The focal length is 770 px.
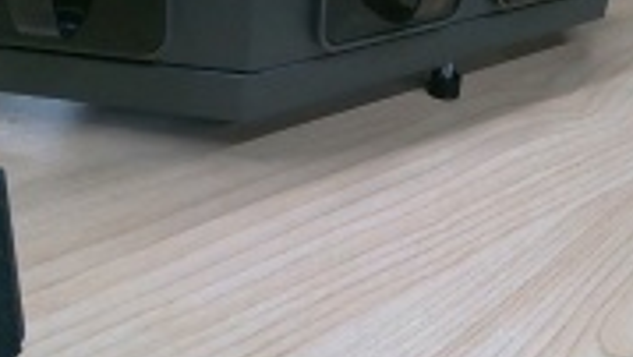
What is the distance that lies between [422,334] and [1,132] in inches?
7.50

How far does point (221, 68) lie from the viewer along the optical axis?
0.973 feet

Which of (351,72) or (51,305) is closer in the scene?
(51,305)

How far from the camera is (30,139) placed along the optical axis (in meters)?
0.31

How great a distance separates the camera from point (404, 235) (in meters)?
0.29

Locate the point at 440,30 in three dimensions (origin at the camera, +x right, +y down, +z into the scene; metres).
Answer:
(0.058, -0.070, 0.361)

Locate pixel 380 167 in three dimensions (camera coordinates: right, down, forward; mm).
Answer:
(27, -5, 327)

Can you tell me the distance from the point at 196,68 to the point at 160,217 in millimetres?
61

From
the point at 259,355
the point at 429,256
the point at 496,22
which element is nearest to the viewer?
the point at 259,355

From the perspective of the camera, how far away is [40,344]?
0.723ft

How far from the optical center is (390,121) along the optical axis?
36.3cm

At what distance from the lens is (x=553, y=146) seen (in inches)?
14.20

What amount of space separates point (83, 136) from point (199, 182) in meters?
0.06

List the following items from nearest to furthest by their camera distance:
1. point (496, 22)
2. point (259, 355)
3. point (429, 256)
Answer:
point (259, 355) → point (429, 256) → point (496, 22)

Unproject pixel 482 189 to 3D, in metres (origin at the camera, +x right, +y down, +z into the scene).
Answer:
(0.069, 0.004, 0.322)

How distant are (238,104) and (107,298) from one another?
0.10m

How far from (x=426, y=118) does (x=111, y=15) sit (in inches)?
6.20

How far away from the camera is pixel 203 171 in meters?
0.31

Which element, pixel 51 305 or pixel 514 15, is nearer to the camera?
pixel 51 305

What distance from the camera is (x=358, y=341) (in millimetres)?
239

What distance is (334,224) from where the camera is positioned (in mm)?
289
